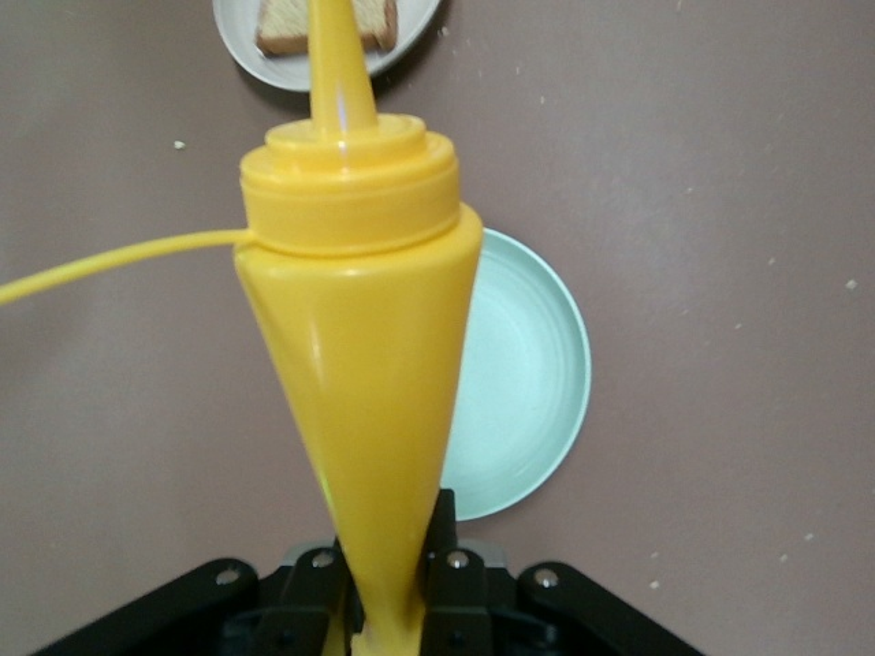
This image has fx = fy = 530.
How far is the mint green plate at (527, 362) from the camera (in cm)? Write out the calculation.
Actual span ≈ 16.0 cm
Edge pixels: (503, 509), (545, 261)
Span in the image = sqrt((545 - 503)^2 + (509 - 261)^2) = 252 px
Depth = focal length * actual span / span in the image = 530 * 16.0 / 252 = 33.7 cm
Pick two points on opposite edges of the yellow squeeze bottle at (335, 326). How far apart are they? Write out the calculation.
Actual span ≈ 3.2 cm
Edge pixels: (258, 321), (463, 335)
Span in the image = sqrt((463 - 258)^2 + (335 - 321)^2) = 205 px
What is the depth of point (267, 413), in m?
0.407
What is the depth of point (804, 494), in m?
0.317
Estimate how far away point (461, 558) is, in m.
0.118
